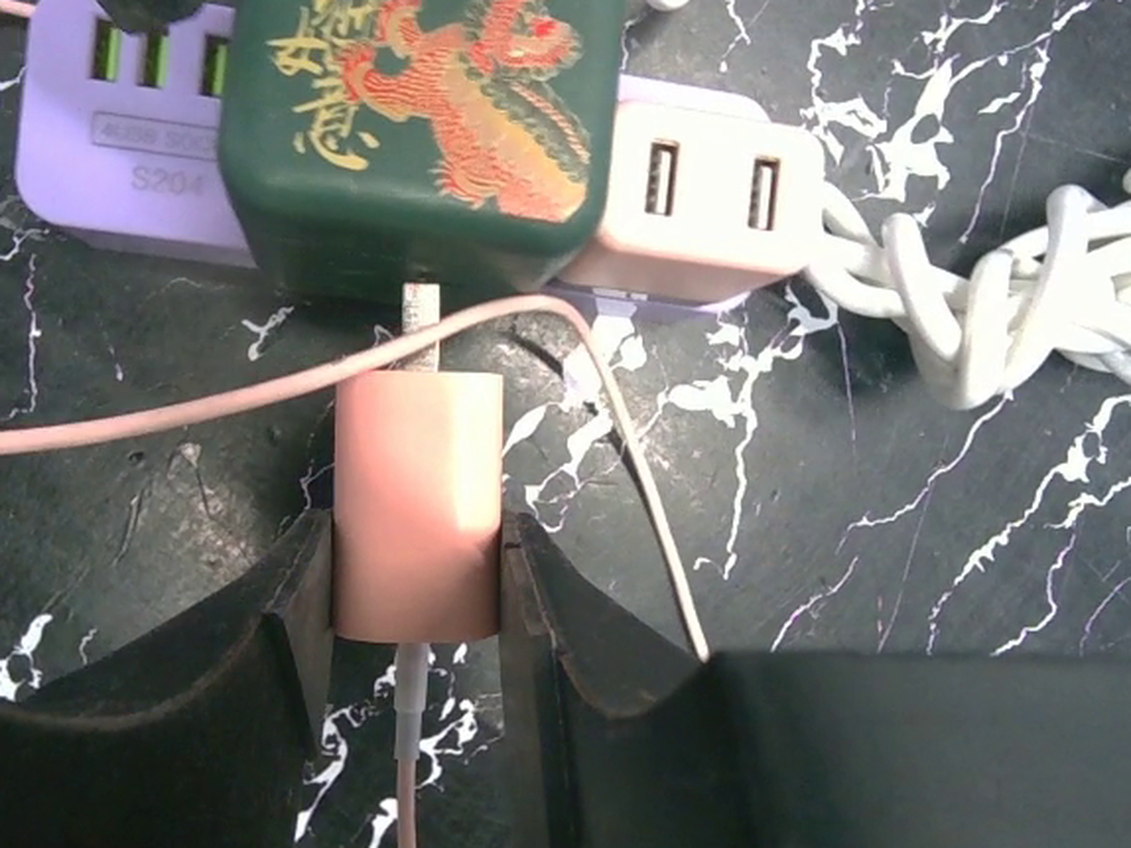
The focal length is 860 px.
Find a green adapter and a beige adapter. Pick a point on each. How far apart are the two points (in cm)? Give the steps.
Green adapter: at (422, 60), depth ≈ 11.8 cm
Beige adapter: at (708, 235), depth ≈ 16.5 cm
Gap in the image plane ≈ 5.5 cm
Depth gap = 16.5 − 11.8 = 4.7 cm
Straight-line distance = √(gap in the image plane² + depth gap²) = √(5.5² + 4.7²) = 7.2 cm
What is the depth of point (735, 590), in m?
0.227
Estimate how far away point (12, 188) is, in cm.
19.9
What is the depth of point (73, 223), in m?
0.172
